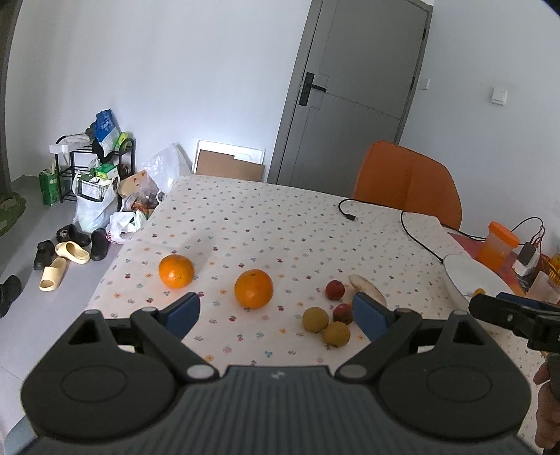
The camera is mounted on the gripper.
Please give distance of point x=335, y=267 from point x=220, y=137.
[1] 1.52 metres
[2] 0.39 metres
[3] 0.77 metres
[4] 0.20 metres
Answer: 1
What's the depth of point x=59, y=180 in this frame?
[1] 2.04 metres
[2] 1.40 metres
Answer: 2
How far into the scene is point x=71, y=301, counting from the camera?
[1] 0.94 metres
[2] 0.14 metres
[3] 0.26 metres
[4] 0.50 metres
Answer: 1
